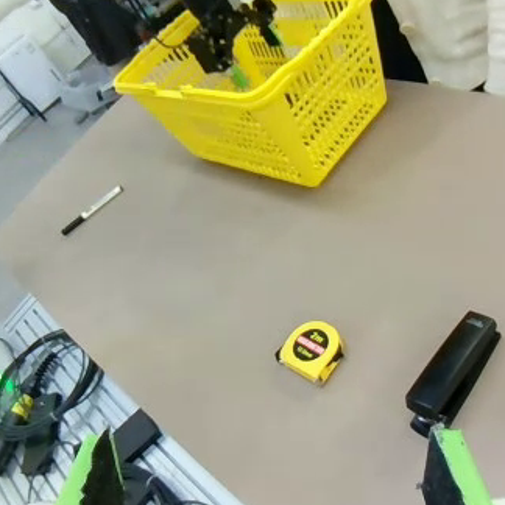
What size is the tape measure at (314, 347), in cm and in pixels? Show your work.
Real size: about 5.8 cm
Edge pixels: (298, 371), (330, 325)
Size in the image = sqrt((330 - 298)^2 + (371 - 325)^2) = 56 px
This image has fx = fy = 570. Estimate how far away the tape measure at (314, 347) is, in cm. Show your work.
Depth = focal length * real size / size in the image = 570 * 5.8 / 56 = 59.0 cm
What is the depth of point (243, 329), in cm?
65.6
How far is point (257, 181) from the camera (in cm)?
81.5
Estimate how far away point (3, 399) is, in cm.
97.9
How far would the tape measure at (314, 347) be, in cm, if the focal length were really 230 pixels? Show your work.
Depth = focal length * real size / size in the image = 230 * 5.8 / 56 = 23.8 cm
